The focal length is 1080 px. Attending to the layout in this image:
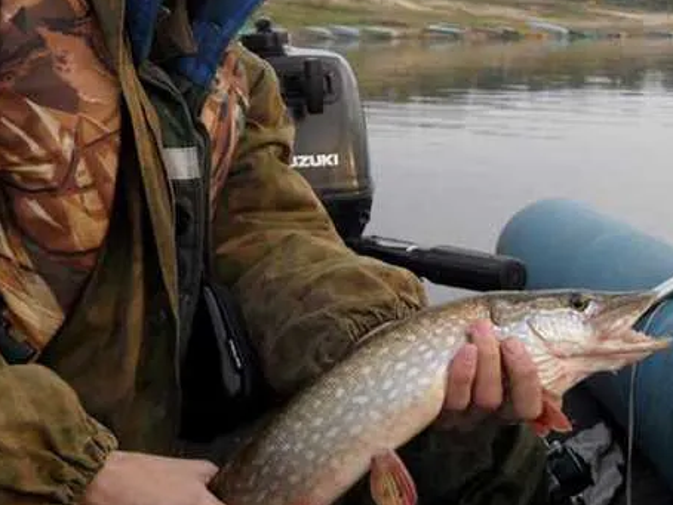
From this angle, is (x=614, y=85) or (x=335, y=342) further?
(x=614, y=85)

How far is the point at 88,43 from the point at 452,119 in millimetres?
15108

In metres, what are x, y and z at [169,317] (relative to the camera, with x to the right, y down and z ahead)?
(-0.36, 0.14, 2.33)

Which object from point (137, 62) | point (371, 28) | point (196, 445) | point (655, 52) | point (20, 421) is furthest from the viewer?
point (371, 28)

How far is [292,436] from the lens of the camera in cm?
243

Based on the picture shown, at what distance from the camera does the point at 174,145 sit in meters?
2.42

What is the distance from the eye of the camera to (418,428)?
2.45 meters

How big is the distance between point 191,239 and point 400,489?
2.35 ft

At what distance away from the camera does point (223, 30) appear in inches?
105

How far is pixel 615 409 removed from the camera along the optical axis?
12.3 ft

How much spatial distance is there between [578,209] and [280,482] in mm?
2852

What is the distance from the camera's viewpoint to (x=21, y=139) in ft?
6.92

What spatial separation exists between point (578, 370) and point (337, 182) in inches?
103

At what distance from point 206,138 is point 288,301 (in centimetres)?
48

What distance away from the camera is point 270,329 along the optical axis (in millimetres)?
2762

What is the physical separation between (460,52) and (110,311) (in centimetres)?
4322

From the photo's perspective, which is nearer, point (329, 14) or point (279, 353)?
point (279, 353)

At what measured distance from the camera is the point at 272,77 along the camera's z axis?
3172 millimetres

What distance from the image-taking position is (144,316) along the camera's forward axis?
91.7 inches

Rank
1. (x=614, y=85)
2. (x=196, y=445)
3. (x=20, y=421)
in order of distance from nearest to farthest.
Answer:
(x=20, y=421) < (x=196, y=445) < (x=614, y=85)

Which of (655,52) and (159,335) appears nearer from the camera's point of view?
(159,335)

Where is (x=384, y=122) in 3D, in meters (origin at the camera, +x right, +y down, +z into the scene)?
(0.73, -1.98, 16.29)

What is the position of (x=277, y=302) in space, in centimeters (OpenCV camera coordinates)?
(-15, 13, 278)
